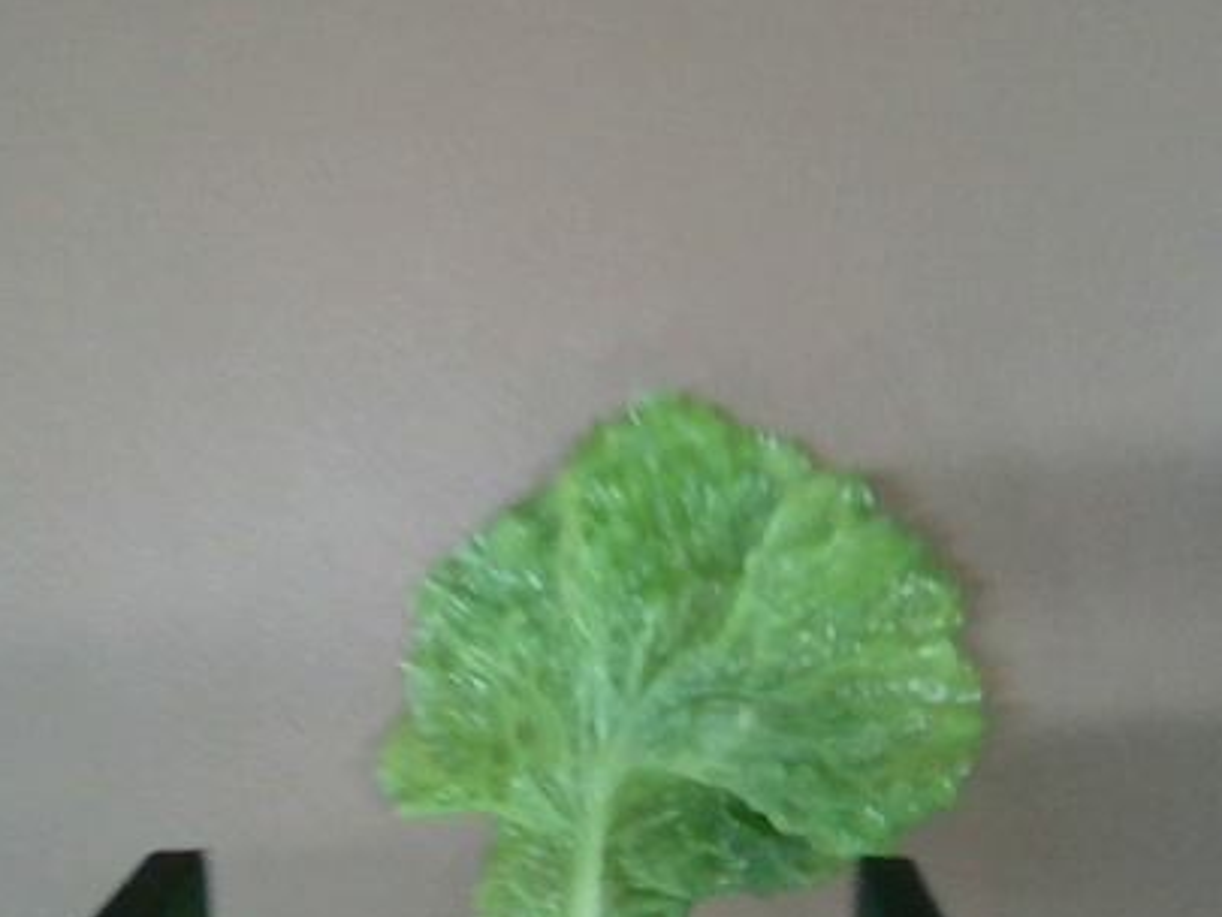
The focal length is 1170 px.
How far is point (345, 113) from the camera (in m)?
0.28
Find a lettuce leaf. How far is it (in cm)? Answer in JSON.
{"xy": [692, 671], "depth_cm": 24.9}
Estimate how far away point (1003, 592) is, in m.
0.26
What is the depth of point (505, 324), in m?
0.28
